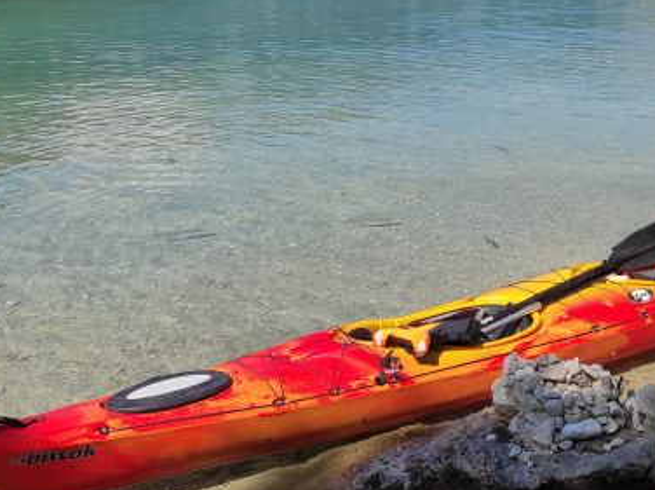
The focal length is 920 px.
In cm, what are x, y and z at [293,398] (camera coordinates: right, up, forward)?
(-22, -111, 715)

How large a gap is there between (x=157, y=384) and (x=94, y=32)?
32.0 metres

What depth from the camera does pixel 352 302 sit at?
1017cm

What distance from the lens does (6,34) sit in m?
36.7

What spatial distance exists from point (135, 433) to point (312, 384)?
1.29 m

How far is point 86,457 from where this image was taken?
268 inches

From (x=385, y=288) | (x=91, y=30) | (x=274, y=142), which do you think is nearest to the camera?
(x=385, y=288)

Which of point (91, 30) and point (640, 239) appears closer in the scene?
point (640, 239)

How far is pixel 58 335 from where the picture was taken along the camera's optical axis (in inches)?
390

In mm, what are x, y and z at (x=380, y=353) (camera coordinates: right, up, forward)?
(444, -844, 7563)

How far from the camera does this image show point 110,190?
48.7ft

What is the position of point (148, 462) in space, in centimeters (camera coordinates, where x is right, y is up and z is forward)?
(-121, -149, 698)

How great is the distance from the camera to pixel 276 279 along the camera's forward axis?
11.0 metres

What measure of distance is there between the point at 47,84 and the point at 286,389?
20.0 meters

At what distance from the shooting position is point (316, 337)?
311 inches

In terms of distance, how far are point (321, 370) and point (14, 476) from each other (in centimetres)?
217

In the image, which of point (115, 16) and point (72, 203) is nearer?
point (72, 203)

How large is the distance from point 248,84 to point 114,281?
1376 cm

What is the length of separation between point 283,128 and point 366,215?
6273mm

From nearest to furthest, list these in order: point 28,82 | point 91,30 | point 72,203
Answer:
point 72,203
point 28,82
point 91,30

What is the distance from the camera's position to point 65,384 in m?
8.89

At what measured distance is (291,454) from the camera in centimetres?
749

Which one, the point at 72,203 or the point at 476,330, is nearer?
the point at 476,330
